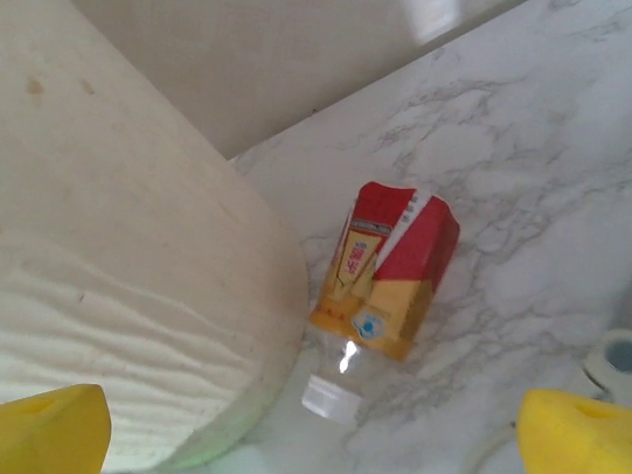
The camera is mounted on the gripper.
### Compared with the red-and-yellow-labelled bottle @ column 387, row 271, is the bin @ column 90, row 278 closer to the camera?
Yes

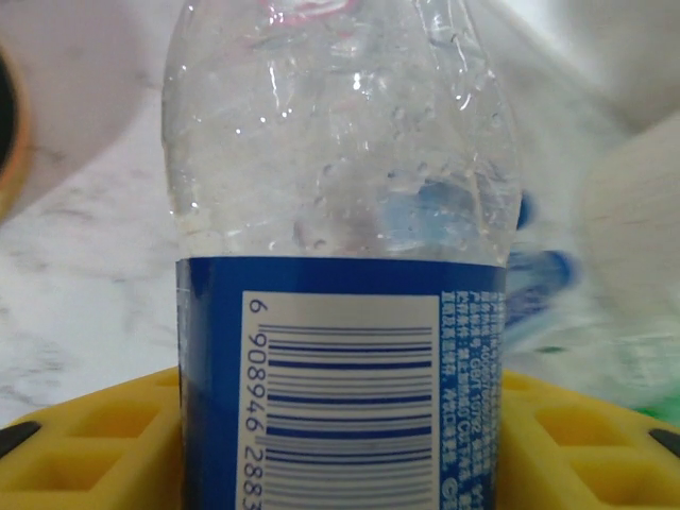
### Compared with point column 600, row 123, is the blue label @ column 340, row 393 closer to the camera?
Yes

